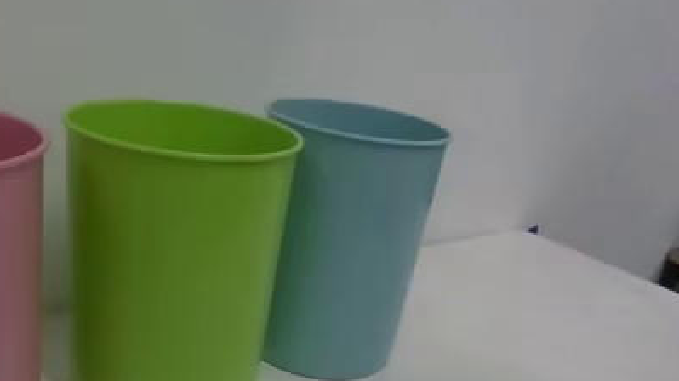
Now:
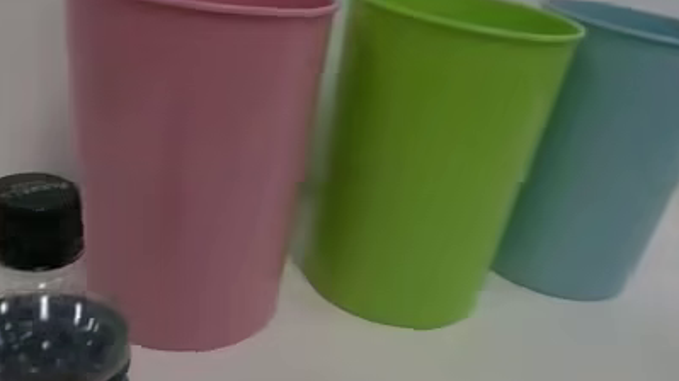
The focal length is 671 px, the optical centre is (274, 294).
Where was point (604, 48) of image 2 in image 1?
[327, 151]
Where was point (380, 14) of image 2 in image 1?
[98, 144]
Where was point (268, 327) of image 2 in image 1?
out of view
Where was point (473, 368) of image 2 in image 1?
out of view
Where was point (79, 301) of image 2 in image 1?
out of view
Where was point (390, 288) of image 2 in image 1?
out of view
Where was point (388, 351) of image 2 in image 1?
out of view
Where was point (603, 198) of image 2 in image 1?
[351, 285]
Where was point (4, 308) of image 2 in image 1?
out of view
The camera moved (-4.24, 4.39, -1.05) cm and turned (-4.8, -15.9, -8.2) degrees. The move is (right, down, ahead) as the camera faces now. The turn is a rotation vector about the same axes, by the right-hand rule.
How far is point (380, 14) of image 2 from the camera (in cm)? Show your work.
Match in image 1: (98, 144)
Lens distortion: small
With the camera's turn undone = (98, 144) rotated by (4.8, 15.9, 8.2) degrees = (313, 78)
Shift in x = 313 - 380 = -67 px
Pixels from centre = 313 - 274 = 39 px
Depth = (focal length × move right - pixels from centre × move ahead) / shift = (671 × (-4.24) - 39 × (-1.05)) / (-67) = (-2845.04 - (-40.95)) / (-67) = -2804.09 / (-67) = 41.9 cm
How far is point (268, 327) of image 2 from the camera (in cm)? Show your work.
Match in image 1: out of view, so can't triangulate
Estimated depth ≈ 48.9 cm
